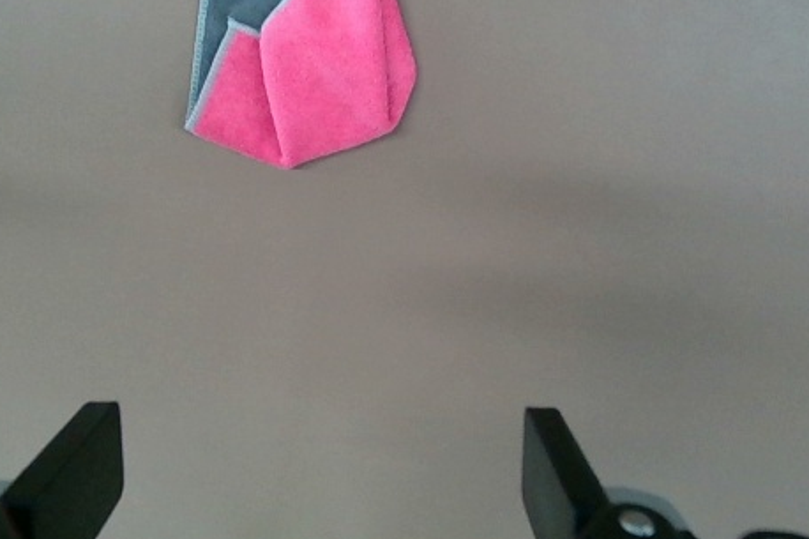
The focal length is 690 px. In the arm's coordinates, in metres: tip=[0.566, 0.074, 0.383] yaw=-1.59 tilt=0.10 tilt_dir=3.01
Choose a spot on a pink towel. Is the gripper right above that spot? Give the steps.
Pink towel: pixel (304, 68)
Going straight down, the gripper lands at: (360, 145)
Error right in the image ≈ -0.038 m
Error up in the image ≈ 0.061 m
Image right, in the arm's axes = (cos(yaw), sin(yaw)) = (cos(-1.59), sin(-1.59)) = (-0.019, -1.000)
Image up, in the arm's axes = (-sin(yaw), cos(yaw)) = (1.000, -0.019)
Move = error right * image right + error up * image up = -0.038 * (-0.019, -1.000) + 0.061 * (1.000, -0.019) = (0.062, 0.037) m
Target = tip + move = (0.566, 0.074) + (0.062, 0.037) = (0.628, 0.111) m
Length of the move = sqrt(0.062^2 + 0.037^2) = 0.072 m
Lined up (within 0.02 m)? 0.072 >= 0.02, so no
